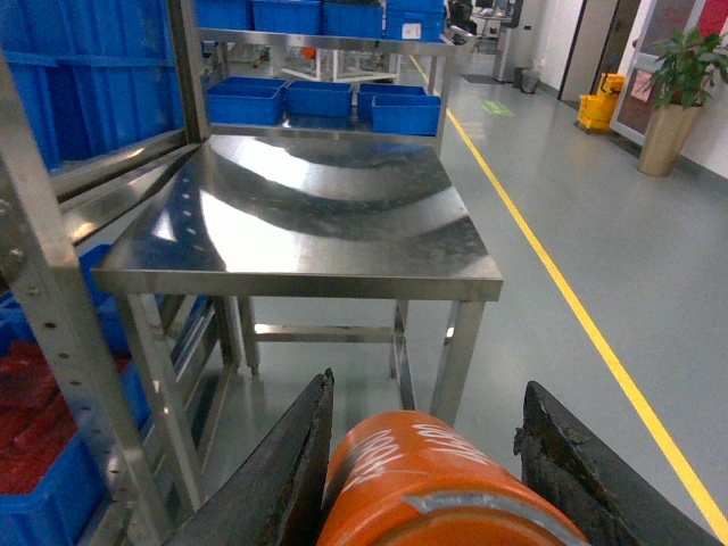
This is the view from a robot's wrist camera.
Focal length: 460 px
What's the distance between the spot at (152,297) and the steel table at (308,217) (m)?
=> 0.269 meters
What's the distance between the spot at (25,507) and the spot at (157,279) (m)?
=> 0.350 meters
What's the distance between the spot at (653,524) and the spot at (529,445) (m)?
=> 0.030 meters
